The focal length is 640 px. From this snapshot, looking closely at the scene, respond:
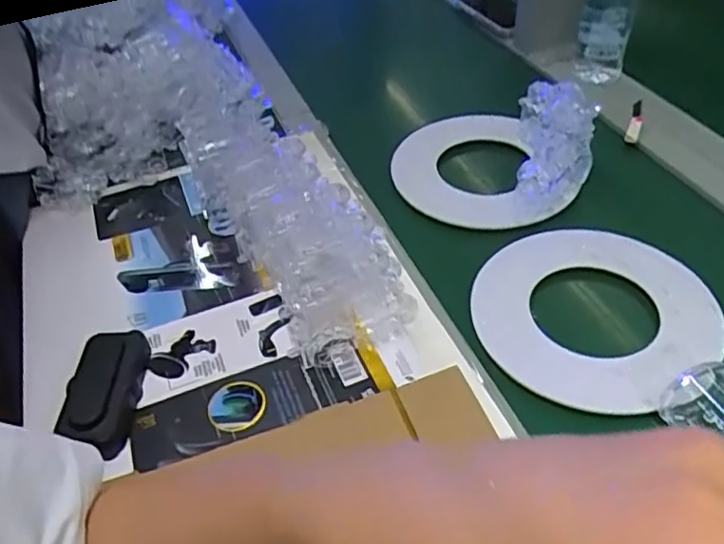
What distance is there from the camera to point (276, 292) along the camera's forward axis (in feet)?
1.829

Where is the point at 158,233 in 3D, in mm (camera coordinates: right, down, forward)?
(-204, -38, 640)

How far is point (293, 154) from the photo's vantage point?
1.902ft

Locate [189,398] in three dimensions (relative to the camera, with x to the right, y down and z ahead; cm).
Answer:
(-13.4, 9.8, 49.8)

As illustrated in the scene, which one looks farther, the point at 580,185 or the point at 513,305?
the point at 580,185

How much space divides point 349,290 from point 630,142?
0.392 meters

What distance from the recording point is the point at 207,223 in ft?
2.107

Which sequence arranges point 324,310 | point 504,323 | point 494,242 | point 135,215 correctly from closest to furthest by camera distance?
point 324,310 → point 504,323 → point 494,242 → point 135,215

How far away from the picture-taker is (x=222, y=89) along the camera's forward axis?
64.6cm

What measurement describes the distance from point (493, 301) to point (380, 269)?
113mm

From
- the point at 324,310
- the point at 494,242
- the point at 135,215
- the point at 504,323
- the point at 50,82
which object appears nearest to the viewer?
the point at 324,310

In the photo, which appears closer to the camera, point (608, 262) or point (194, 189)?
point (608, 262)

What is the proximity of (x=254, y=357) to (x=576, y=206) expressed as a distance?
0.341 meters

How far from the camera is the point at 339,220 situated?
0.530m

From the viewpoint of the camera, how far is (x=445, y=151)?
27.44 inches

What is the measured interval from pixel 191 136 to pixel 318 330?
249 mm

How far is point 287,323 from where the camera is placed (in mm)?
519

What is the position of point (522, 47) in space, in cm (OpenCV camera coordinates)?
(20.8, -29.2, 83.2)

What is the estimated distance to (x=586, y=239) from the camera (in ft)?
1.949

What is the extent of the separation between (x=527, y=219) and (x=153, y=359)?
1.180 ft

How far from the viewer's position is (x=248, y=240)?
1.963ft

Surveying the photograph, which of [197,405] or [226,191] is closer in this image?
[197,405]

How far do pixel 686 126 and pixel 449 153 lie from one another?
0.891 feet
